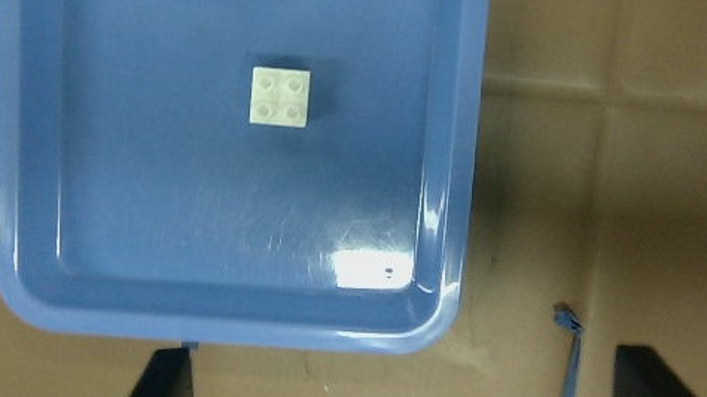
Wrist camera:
How far do I need to slide sideways to line up with the tray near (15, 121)? Answer in a sentence.
The left-right offset of the tray with respect to the end effector is 20.1 cm left.
How much does the wrist need to advance for the fingertips to be even with the tray? Answer in a sentence.
Projected onto the approach axis, the distance from the fingertips to the tray comes to 22.9 cm.
What vertical jog, in the gripper's frame, puts the fingertips in line with the tray? Answer in a sentence.
The gripper-frame vertical offset from the gripper line to the tray comes out to 2.6 cm up.
